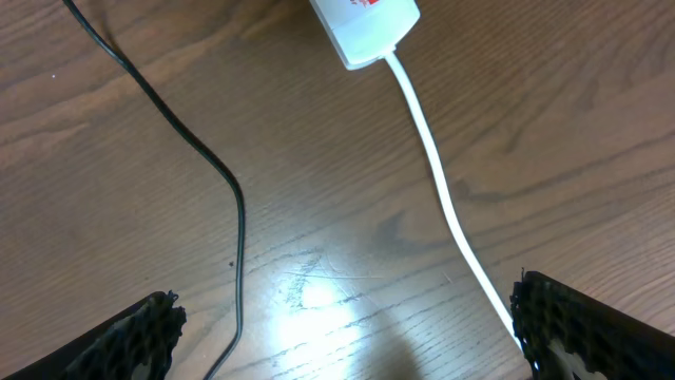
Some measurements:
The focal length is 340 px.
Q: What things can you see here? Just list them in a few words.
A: Black cord, white cord, white plastic object, wood-grain surface, gripper fingers
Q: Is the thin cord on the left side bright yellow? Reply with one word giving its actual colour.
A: Black
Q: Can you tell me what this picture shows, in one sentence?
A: A black cord and a white cord attached to a white plastic object lie on a brown wood-grain surface, with two dark textured gripper fingers at the lower edges.
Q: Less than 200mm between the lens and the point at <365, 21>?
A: no
